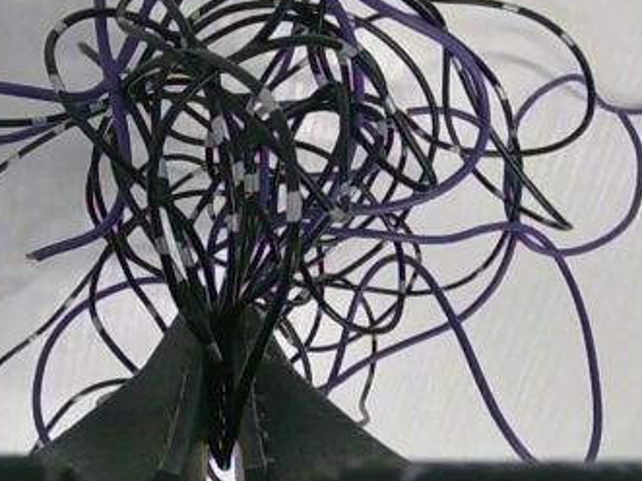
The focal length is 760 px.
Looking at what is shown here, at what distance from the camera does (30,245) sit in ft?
0.644

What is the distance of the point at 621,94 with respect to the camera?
0.807 ft

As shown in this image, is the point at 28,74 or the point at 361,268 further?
the point at 361,268

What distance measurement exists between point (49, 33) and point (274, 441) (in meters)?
0.128

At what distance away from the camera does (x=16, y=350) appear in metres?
0.204

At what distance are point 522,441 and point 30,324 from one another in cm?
17.8

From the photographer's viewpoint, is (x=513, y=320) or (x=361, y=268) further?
(x=513, y=320)

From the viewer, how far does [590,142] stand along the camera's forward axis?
0.248 m

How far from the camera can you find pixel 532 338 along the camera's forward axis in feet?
0.871

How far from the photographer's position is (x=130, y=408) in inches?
3.50

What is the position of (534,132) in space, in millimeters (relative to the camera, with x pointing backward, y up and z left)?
(-239, 33, -63)

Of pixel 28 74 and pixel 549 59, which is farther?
pixel 549 59

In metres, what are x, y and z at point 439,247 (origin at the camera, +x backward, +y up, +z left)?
(-0.241, -0.002, -0.035)

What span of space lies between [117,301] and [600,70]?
16.2 centimetres

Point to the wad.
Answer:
(264, 144)

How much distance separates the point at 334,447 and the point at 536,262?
0.189 metres

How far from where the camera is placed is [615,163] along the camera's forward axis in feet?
0.832

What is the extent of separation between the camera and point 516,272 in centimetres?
25.4
